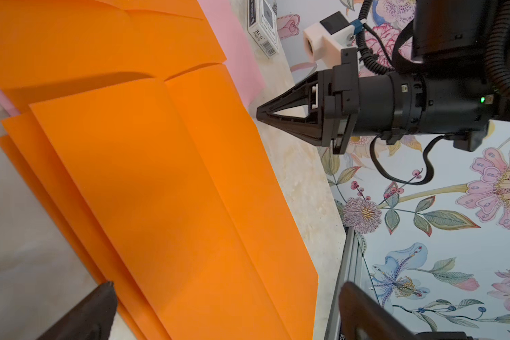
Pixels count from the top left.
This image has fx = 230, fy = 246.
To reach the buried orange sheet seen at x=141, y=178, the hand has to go left.
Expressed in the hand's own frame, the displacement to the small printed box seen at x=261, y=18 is 5 cm right, 12 cm up and 35 cm forward.
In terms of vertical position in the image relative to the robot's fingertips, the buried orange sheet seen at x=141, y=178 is further up.
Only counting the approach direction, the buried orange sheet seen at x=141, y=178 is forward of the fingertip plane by 6 cm.
